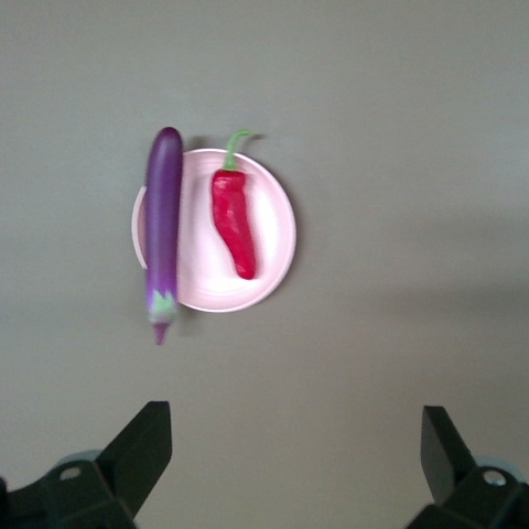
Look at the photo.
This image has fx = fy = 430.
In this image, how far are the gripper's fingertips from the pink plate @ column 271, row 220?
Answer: about 38.3 centimetres
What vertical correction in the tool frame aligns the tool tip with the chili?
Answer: up 8.1 centimetres
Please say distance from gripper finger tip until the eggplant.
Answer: about 37.3 centimetres
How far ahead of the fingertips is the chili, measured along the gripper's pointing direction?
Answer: about 34.4 centimetres
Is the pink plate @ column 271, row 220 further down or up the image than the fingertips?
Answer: up
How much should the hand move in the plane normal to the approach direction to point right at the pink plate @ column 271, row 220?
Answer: left 5.5 centimetres / up 8.9 centimetres
